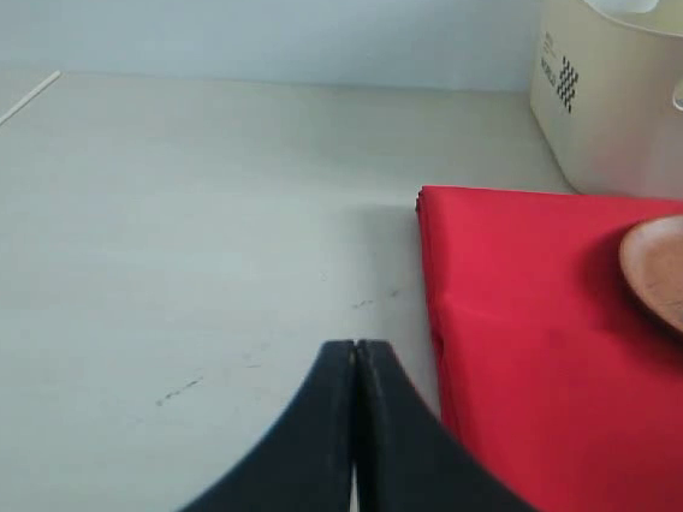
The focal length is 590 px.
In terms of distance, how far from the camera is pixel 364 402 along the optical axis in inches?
3.75

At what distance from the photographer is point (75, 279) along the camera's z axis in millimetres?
402

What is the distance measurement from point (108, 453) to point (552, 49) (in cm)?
47.1

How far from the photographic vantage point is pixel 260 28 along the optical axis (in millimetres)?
628

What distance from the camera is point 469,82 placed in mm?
648

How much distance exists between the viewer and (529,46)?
61.8 centimetres

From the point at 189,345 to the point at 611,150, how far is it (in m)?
0.335

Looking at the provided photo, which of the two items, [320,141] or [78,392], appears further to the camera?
[320,141]

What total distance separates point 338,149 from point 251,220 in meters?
0.132

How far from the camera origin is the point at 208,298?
38.9 centimetres

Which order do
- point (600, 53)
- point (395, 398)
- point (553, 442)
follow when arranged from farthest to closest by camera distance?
point (600, 53)
point (553, 442)
point (395, 398)

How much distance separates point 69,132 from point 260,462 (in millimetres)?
566

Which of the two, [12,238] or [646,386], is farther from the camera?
[12,238]

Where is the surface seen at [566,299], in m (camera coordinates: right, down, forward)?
(0.142, 0.027, 0.373)

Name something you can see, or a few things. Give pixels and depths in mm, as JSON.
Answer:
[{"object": "bare worktop", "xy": [190, 230], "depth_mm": 446}]

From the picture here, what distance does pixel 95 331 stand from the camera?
1.203ft

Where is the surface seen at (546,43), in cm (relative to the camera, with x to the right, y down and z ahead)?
(19.1, -19.8, 54.2)

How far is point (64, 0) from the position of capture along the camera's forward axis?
626 millimetres
